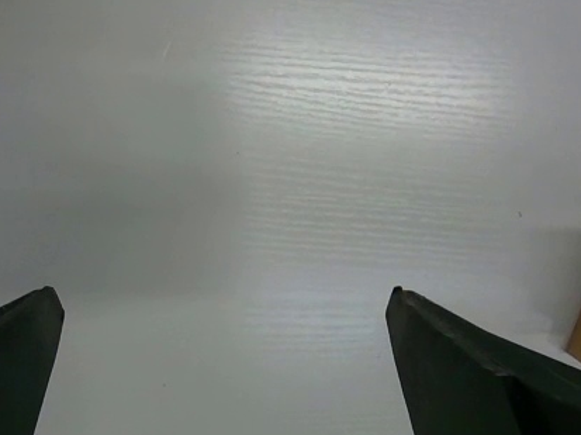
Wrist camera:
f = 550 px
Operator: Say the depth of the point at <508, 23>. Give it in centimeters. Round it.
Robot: Maybe 26 centimeters.
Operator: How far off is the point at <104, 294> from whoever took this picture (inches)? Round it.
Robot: About 10 inches.
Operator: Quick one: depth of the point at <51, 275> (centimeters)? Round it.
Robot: Looks like 25 centimeters.
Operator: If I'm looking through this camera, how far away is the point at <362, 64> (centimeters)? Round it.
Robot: Approximately 25 centimeters.
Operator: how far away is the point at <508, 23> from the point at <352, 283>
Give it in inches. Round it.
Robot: Around 6 inches.
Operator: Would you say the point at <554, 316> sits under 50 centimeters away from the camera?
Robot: yes
